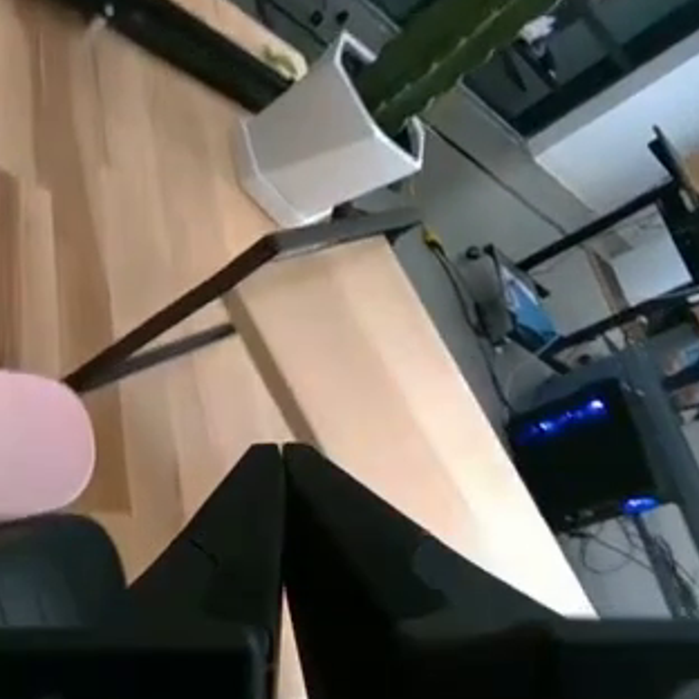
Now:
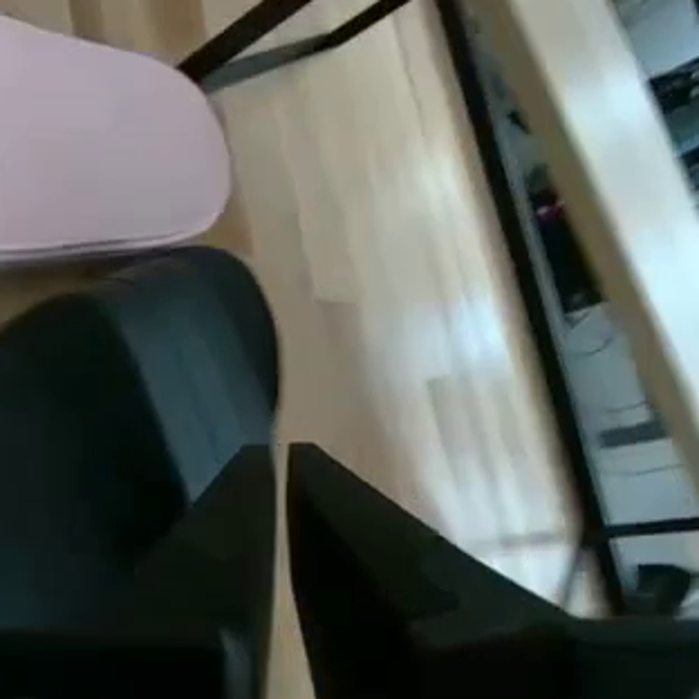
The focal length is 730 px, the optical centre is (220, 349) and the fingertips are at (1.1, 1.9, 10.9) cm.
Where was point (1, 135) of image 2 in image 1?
out of view
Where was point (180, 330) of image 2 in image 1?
[10, 591]
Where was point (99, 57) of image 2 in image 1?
out of view
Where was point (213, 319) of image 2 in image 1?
[45, 578]
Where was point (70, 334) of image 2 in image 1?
out of view
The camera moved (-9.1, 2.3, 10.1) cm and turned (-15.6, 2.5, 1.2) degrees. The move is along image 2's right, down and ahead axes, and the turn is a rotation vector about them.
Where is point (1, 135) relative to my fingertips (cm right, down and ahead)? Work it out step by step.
Same point in image 1: out of view, so can't triangulate
Depth by eye: about 22.7 cm
Right of the camera = (x - centre x) * depth / focal length = (1 - 220) * 22.7 / 730 = -6.8 cm
Down from the camera = (y - centre y) * depth / focal length = (135 - 349) * 22.7 / 730 = -6.7 cm
Offset = (right, down, depth) - fingertips = (-6.8, -6.7, 22.7) - (1.1, 1.9, 10.9) = (-7.9, -8.6, 11.8) cm
Between the fingers? no
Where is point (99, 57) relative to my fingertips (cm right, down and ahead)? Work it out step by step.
Same point in image 1: out of view, so can't triangulate
Depth by eye: about 26.4 cm
Right of the camera = (x - centre x) * depth / focal length = (99 - 220) * 26.4 / 730 = -4.4 cm
Down from the camera = (y - centre y) * depth / focal length = (57 - 349) * 26.4 / 730 = -10.6 cm
Offset = (right, down, depth) - fingertips = (-4.4, -10.6, 26.4) - (1.1, 1.9, 10.9) = (-5.5, -12.5, 15.5) cm
Between the fingers? no
